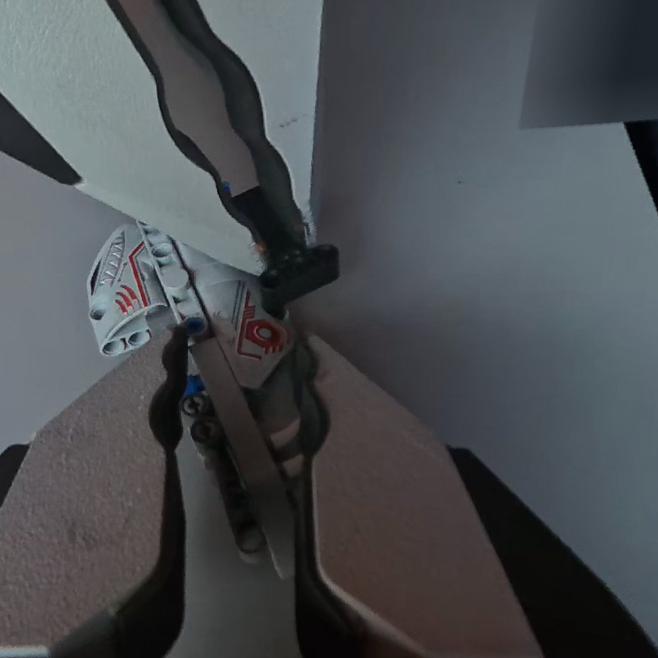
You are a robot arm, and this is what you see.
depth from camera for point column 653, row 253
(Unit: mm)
About 216 mm from the camera.
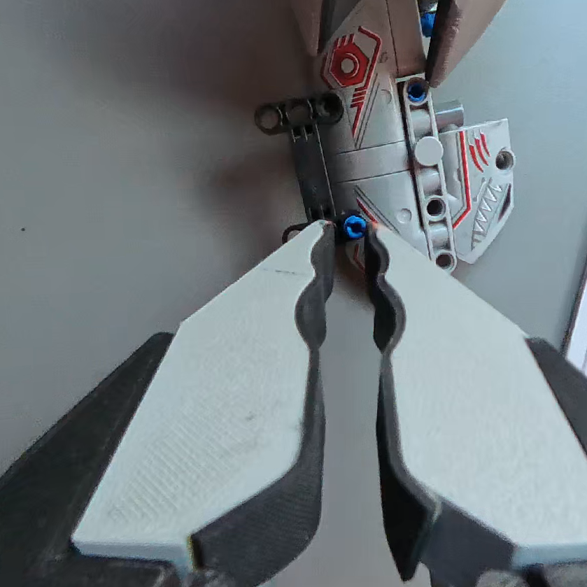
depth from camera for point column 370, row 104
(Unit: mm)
About 150 mm from the camera.
